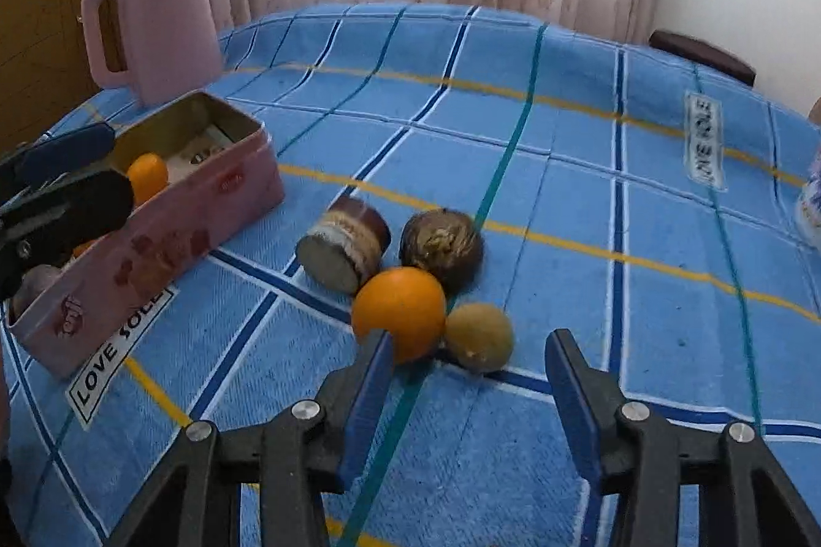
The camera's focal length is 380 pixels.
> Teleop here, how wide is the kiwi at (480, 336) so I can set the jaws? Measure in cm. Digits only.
2.6
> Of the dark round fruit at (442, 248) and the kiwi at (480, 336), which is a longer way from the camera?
dark round fruit
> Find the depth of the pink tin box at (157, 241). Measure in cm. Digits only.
14.4
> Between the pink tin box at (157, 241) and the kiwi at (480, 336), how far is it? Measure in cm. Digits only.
16.7
